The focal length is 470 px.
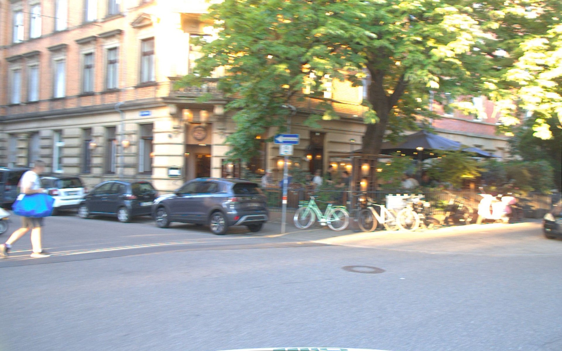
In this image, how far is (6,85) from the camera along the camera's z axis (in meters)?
29.1

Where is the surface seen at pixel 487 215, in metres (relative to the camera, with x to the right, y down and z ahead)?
(7.93, 1.60, 18.53)

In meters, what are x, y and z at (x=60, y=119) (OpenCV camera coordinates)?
(-12.17, -2.73, 25.49)

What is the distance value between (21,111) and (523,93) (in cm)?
2691

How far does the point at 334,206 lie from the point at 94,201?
9.02 meters

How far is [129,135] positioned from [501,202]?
16.3 m

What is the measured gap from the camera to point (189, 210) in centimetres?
1439

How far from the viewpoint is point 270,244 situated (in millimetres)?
11724

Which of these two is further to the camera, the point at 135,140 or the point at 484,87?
the point at 135,140

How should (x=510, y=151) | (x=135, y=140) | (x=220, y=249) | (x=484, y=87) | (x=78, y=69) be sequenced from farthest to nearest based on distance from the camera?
(x=510, y=151), (x=78, y=69), (x=135, y=140), (x=484, y=87), (x=220, y=249)

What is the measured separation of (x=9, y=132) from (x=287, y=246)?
2450 cm

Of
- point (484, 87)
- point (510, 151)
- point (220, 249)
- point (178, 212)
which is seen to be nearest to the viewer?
point (220, 249)

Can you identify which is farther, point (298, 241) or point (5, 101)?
point (5, 101)

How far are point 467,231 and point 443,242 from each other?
3142 mm

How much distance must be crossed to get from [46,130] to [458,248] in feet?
75.6

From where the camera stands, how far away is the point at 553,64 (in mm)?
12366

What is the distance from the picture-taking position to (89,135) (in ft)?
81.5

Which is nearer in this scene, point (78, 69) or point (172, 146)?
point (172, 146)

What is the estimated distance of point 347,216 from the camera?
15.2 m

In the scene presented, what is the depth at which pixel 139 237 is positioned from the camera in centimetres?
1216

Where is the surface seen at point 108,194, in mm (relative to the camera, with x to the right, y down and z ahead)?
(-6552, 762, 17494)

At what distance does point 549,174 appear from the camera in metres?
22.1

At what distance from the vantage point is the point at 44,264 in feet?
27.8
